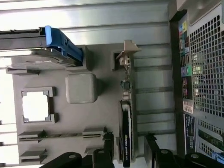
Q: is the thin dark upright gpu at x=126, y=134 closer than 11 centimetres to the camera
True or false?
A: False
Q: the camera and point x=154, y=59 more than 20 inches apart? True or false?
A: False
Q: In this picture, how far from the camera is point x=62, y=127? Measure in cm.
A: 30.5 centimetres
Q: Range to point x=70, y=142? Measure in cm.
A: 30.4 centimetres
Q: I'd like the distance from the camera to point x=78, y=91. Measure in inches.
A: 6.4 inches
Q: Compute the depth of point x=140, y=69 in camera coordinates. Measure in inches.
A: 12.1 inches
